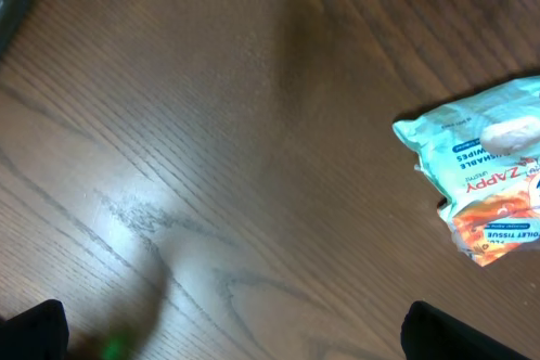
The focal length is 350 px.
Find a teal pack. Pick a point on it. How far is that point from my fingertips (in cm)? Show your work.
Where the fingertips would meet: at (231, 320), depth ≈ 9.5 cm
Teal pack: at (467, 172), depth ≈ 24.3 cm
Forward = object depth - fingertip depth = 24.3 - 9.5 = 14.8 cm
Right of the fingertips ≈ 16.3 cm
Down from the fingertips ≈ -5.0 cm
Distance = √(forward² + right² + down²) = √(14.8² + 16.3² + (-5.0)²) = 22.6 cm
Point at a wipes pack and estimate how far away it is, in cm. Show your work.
Location: (487, 141)
Opposite edges: (483, 92), (539, 237)
Size in the image = √((539 - 483)² + (237 - 92)²) = 155 px
Real size ≈ 11.7 cm
Distance from the camera = focal length · real size / size in the image = 350 · 11.7 / 155 = 26.4 cm
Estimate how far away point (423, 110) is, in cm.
27.0
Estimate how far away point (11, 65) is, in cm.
27.0
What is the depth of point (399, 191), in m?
0.288
